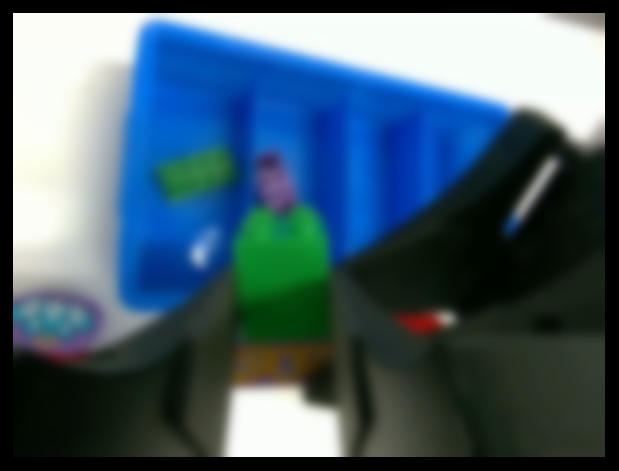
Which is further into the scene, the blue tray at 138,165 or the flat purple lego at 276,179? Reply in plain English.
The flat purple lego is the more distant one.
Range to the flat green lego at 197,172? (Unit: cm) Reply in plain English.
It's 34.4 centimetres away.
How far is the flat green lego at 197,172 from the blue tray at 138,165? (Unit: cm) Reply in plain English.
The distance is about 8.3 centimetres.
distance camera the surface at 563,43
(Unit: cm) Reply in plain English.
About 57.8 centimetres.
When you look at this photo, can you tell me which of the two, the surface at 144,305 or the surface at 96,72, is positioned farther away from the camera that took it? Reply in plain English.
The surface at 96,72 is the farther one.
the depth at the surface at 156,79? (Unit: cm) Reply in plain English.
Estimated at 33.5 centimetres.
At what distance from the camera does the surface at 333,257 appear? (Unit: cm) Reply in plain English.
Maybe 36.1 centimetres.
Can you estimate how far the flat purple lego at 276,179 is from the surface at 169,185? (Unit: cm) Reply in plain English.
I get 9.1 centimetres.
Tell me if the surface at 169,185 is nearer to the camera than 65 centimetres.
Yes.
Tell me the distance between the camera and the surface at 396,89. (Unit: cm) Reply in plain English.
About 34.7 centimetres from the camera.
